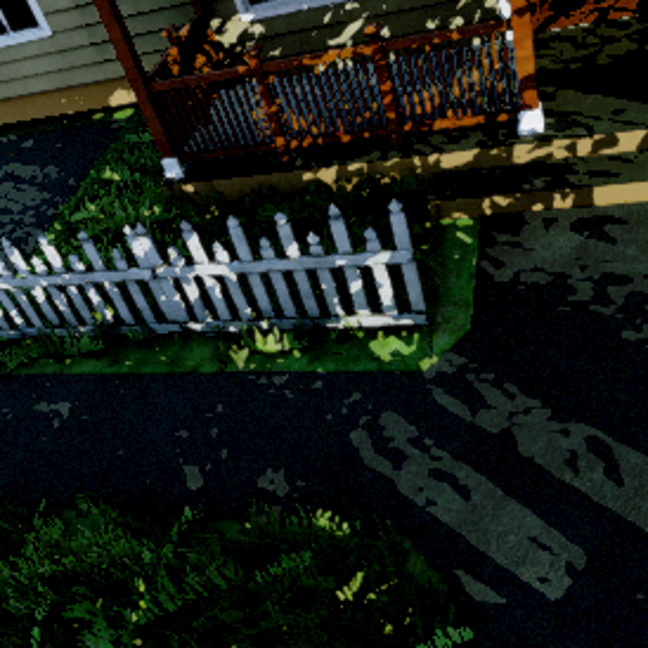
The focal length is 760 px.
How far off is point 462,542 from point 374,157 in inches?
138

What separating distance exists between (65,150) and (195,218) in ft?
10.8

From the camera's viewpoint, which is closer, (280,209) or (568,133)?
(568,133)

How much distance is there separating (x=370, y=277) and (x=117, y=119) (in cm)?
518

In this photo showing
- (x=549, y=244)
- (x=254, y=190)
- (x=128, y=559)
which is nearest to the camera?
(x=128, y=559)

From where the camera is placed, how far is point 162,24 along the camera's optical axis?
9115 millimetres

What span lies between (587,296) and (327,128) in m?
3.04

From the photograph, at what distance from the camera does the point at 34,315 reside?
6.41 meters

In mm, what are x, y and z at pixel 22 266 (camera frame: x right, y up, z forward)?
(-2470, 476, 5986)

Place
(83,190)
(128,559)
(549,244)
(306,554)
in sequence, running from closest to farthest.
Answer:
(306,554), (128,559), (549,244), (83,190)

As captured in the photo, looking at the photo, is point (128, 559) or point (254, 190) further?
point (254, 190)

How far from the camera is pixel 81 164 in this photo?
8.88 meters

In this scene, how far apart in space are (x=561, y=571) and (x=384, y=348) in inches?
78.5

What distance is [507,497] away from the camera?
441 centimetres

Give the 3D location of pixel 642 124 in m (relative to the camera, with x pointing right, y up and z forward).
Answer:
(2.41, 1.54, 5.91)

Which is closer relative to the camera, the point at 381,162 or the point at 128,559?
the point at 128,559

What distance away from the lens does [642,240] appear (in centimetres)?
560

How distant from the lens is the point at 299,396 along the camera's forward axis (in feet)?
17.7

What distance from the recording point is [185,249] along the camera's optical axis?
7.02 m

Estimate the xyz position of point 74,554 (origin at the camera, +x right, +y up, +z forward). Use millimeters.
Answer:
(-1597, -1457, 4774)

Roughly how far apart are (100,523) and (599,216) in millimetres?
4255

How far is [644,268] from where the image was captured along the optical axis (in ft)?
17.7

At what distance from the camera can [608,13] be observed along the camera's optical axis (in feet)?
23.8
